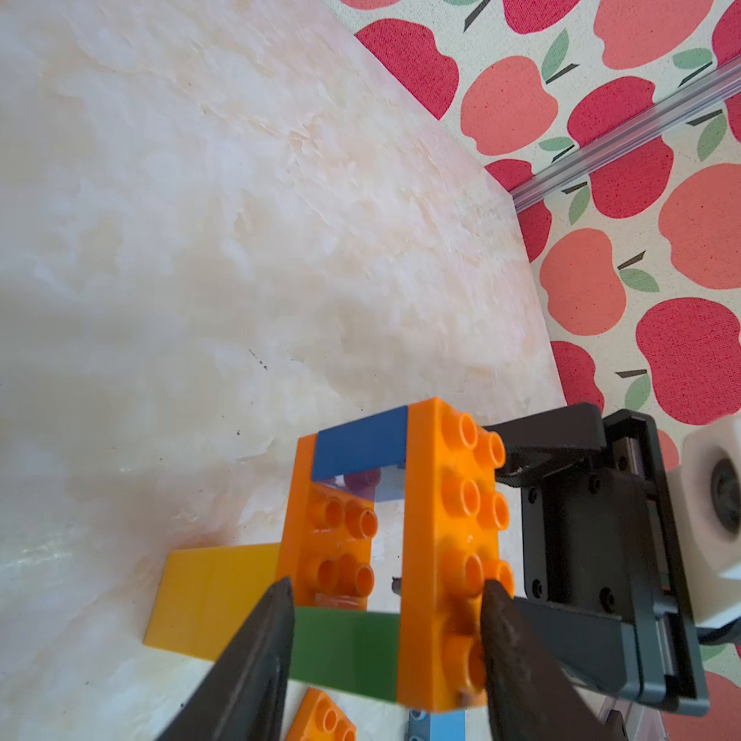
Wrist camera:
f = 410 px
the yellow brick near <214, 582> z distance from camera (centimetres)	14.4
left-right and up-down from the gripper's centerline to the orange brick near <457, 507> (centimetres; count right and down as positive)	1.5, -2.2
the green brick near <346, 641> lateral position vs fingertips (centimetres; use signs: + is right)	-0.8
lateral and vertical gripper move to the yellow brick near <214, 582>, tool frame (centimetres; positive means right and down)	-5.9, 4.0
